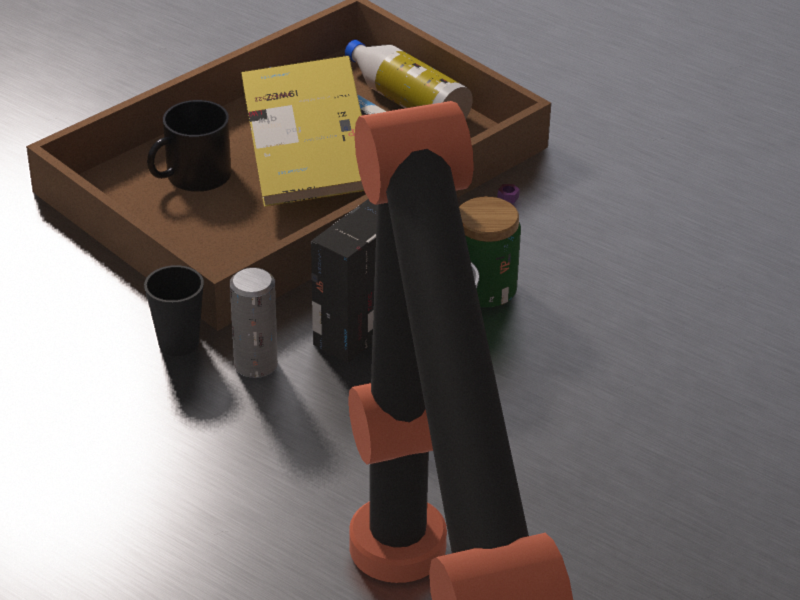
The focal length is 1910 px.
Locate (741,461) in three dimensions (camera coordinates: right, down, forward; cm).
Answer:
(39.5, 18.7, 220.7)

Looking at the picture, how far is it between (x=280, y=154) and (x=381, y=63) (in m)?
0.282

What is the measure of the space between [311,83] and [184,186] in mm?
224

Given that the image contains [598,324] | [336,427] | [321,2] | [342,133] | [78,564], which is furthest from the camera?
[321,2]

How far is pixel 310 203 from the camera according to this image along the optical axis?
2583mm

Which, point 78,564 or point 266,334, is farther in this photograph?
point 266,334

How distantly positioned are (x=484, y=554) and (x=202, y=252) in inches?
45.00

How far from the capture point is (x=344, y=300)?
2273 millimetres

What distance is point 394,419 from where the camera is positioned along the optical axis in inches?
75.86

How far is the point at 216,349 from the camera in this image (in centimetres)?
234.9

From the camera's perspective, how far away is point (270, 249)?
2385 millimetres

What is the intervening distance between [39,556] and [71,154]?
2.334ft

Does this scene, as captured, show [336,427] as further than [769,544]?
Yes

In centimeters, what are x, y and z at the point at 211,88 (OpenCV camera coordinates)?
(-27.0, -30.3, 273.2)

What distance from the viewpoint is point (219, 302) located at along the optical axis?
2353 mm

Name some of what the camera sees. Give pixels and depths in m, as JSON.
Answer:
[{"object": "book", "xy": [304, 129], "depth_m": 2.568}, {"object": "jar", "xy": [493, 247], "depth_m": 2.352}]

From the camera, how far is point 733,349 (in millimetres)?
2362

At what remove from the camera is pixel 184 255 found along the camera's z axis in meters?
2.373
